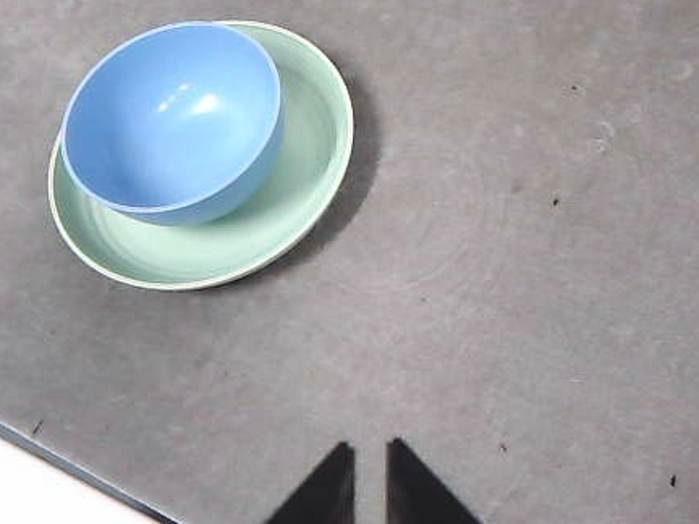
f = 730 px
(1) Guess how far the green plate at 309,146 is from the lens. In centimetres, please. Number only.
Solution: 46.7
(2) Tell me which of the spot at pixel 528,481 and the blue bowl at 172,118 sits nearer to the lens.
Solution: spot at pixel 528,481
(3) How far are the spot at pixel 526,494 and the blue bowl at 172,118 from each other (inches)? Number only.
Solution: 12.5
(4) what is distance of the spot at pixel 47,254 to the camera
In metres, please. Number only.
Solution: 0.484
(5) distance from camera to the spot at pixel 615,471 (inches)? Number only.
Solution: 14.0
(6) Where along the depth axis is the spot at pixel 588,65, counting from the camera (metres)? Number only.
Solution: 0.464
